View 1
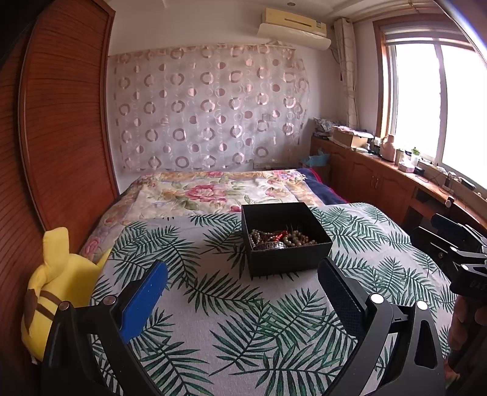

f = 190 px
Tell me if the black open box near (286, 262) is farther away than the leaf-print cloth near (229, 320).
yes
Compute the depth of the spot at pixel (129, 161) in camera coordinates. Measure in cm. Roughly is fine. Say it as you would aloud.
one hundred eighty-seven centimetres
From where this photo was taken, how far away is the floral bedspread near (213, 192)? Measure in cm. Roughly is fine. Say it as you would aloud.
one hundred twenty centimetres
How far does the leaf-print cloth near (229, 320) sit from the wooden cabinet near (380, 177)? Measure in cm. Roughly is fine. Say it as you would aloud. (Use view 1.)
one hundred fifty-seven centimetres
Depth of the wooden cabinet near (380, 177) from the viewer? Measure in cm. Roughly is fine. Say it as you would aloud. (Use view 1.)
one hundred twenty-one centimetres
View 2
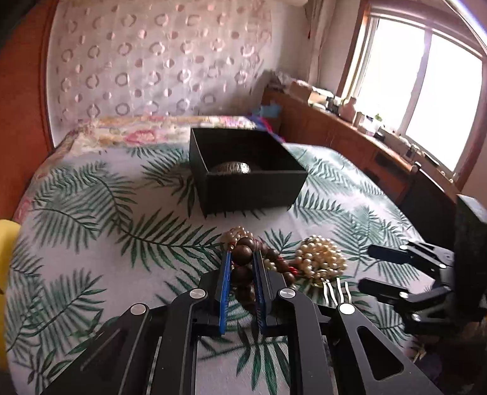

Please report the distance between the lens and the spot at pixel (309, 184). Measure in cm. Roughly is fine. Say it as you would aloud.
thirty-two centimetres
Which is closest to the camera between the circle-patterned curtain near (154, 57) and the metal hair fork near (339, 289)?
the metal hair fork
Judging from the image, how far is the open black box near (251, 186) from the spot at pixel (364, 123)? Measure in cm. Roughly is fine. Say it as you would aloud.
one hundred fifty-nine centimetres
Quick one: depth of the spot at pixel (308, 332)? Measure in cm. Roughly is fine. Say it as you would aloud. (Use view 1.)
nineteen centimetres
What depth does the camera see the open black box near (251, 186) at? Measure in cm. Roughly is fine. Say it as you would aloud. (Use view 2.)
twenty-one centimetres
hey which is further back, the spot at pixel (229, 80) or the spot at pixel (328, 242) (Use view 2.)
the spot at pixel (229, 80)
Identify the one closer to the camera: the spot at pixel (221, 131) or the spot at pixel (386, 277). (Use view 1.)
the spot at pixel (386, 277)
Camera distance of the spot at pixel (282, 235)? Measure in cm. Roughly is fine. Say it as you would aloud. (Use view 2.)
twenty-two centimetres
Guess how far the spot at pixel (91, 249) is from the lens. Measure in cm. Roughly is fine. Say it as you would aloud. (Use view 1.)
fifty-eight centimetres
